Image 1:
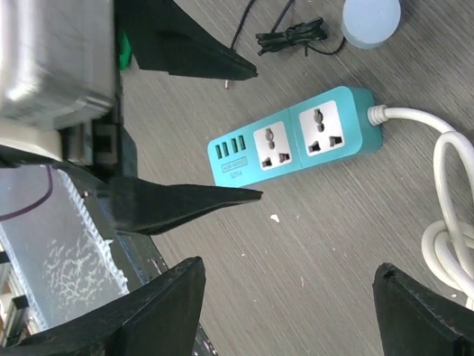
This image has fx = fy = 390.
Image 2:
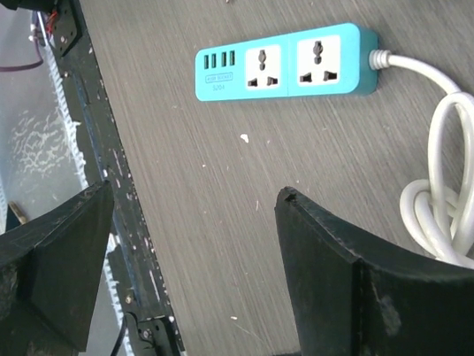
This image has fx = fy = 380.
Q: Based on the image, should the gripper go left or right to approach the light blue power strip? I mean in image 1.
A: right
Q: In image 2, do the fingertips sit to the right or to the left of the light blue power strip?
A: left
